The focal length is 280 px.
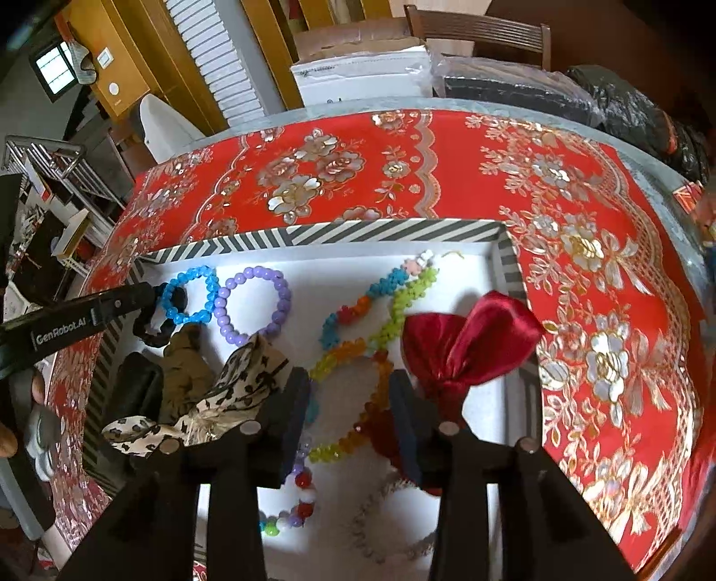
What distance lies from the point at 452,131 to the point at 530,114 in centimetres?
18.0

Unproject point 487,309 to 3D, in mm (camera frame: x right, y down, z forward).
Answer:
(75, 2, 131)

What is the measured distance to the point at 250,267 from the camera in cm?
20.9

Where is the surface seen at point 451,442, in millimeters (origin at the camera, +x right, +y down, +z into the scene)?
(32, 41, 70)

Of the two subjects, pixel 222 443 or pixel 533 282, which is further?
pixel 533 282

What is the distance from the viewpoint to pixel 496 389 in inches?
5.37

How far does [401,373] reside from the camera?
0.362ft

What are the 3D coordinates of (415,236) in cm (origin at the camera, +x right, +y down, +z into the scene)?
(4.5, -4.6, 17.2)

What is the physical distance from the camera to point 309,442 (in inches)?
5.77

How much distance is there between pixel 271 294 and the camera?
0.656 ft

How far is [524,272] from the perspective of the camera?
0.549 ft

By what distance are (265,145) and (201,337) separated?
289 millimetres

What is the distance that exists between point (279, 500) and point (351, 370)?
0.095 meters

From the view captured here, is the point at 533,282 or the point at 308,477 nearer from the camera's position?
the point at 308,477

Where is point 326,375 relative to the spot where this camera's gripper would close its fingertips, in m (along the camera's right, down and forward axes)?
(-0.013, 0.005, 0.030)

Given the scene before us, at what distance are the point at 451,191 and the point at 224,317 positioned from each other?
21.8 cm

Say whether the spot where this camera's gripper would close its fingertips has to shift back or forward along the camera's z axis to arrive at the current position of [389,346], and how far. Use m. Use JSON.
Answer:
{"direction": "forward", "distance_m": 0.034}

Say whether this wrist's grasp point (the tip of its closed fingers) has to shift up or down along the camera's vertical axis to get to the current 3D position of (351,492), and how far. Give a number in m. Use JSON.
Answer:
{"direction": "down", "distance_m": 0.068}

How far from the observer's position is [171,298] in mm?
209

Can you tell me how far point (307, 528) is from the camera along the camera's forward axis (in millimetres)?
121

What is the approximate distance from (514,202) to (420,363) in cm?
17.3

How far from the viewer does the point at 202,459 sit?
65 mm

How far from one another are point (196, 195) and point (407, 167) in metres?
0.279

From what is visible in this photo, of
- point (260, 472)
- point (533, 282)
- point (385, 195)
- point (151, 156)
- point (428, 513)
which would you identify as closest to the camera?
point (260, 472)

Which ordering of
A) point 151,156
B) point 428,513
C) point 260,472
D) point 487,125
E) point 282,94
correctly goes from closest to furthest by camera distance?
point 260,472 → point 428,513 → point 487,125 → point 282,94 → point 151,156

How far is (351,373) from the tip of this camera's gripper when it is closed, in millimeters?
32

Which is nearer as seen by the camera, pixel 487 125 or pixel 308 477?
pixel 308 477
